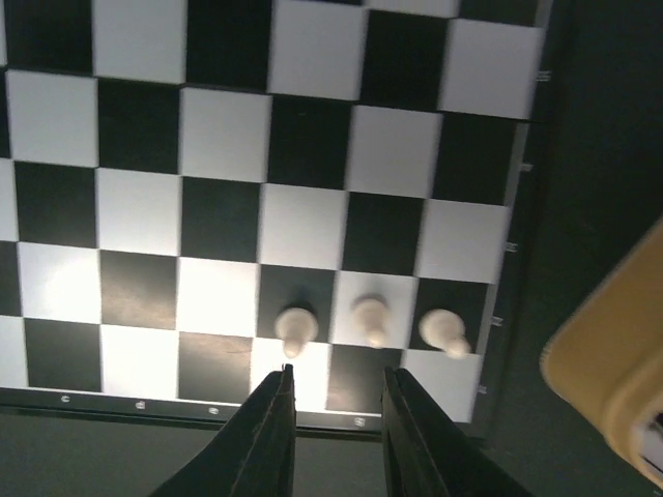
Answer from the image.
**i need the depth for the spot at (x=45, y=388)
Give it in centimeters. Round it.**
Somewhere near 17 cm.

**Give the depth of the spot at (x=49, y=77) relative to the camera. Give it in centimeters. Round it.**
Looks like 14 cm.

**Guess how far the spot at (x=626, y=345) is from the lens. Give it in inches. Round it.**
Somewhere near 6 in.

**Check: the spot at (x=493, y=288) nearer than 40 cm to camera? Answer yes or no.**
Yes

